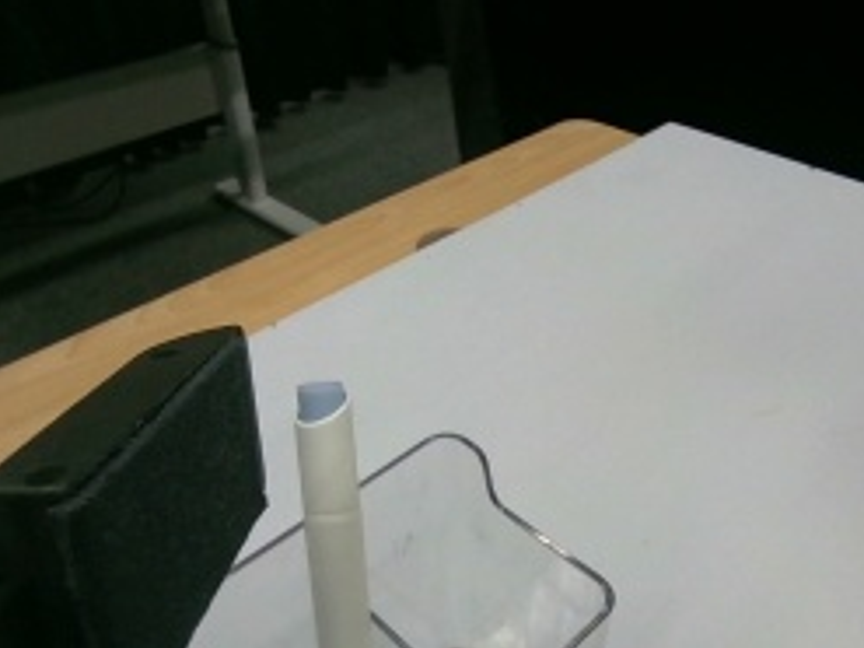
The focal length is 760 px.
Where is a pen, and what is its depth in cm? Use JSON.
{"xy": [334, 572], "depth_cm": 16.1}
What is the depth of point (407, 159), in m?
2.14
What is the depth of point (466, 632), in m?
0.25
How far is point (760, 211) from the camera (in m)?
0.52
